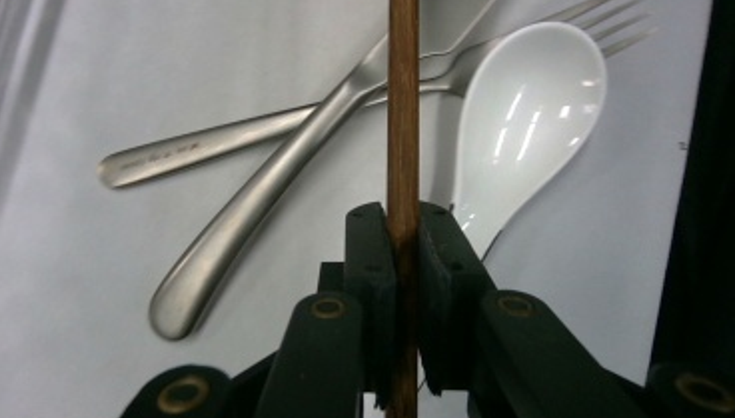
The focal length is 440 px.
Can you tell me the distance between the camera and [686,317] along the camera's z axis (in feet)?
0.600

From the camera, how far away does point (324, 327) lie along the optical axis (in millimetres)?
66

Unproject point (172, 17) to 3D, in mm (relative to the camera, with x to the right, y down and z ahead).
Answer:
(-74, -73, 161)

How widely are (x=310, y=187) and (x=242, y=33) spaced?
6.4 centimetres

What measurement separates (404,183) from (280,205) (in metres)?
0.073

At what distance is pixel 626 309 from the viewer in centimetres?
15.3

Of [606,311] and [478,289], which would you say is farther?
[606,311]

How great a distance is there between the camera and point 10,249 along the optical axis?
0.502 ft

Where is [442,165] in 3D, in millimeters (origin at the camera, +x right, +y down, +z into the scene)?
(27, -16, 157)

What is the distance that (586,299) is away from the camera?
0.504 feet

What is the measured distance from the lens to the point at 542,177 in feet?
0.478

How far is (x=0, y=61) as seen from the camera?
0.159 m

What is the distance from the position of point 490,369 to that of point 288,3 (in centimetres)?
14.8

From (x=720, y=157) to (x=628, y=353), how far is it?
88 millimetres

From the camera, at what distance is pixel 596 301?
15.4 cm

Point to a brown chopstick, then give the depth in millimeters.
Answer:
(400, 119), 95 millimeters

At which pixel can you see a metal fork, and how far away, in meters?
[238, 143], 0.155 meters

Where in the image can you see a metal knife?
(266, 209)

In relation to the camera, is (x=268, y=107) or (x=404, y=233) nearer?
(x=404, y=233)
